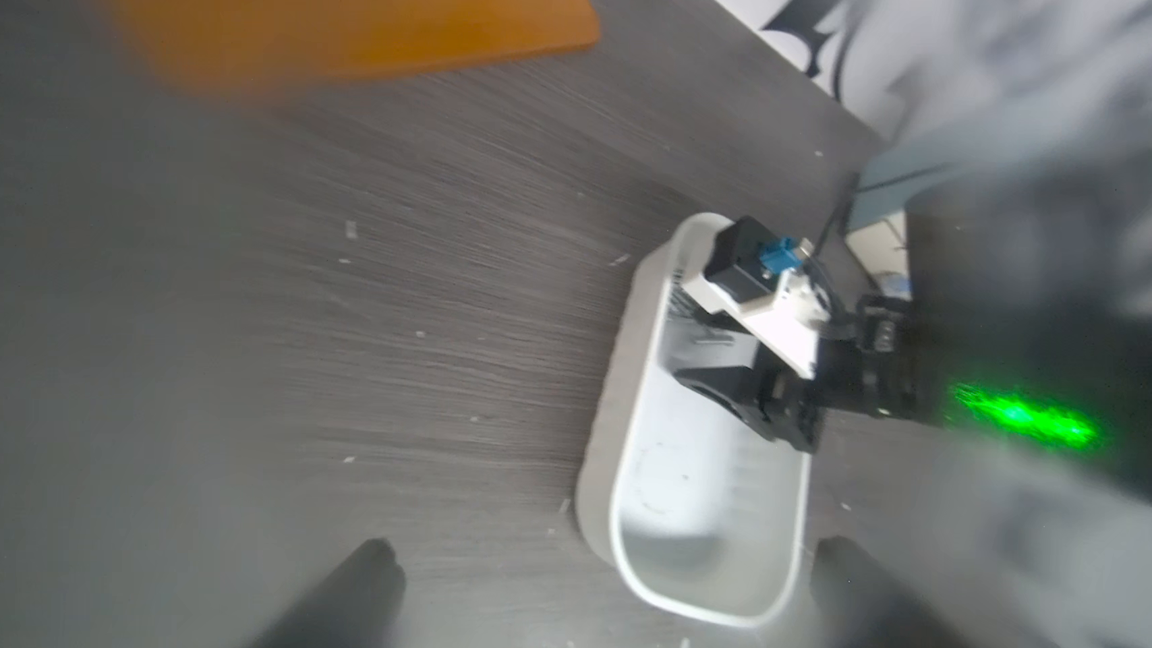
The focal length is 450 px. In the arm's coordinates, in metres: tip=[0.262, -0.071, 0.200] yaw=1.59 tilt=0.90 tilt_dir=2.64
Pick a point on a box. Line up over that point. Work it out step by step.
Box: pixel (703, 613)
Going straight down, the gripper lands at: (410, 505)
Gap right in the picture ≈ 0.161 m
Gap up in the picture ≈ -0.061 m
Picture right, in the arm's axes = (cos(yaw), sin(yaw)) = (cos(1.59), sin(1.59)) = (-0.019, 1.000)
Picture up, in the arm's axes = (-sin(yaw), cos(yaw)) = (-1.000, -0.019)
Move = gap right · picture right + gap up · picture up = 0.161 · (-0.019, 1.000) + (-0.061) · (-1.000, -0.019) = (0.058, 0.162) m
Goal = tip + move = (0.262, -0.071) + (0.058, 0.162) = (0.320, 0.091) m
Length of the move = √(0.058² + 0.162²) = 0.172 m
Lined up before moving (within 0.02 m)? 0.172 ≥ 0.02, so no
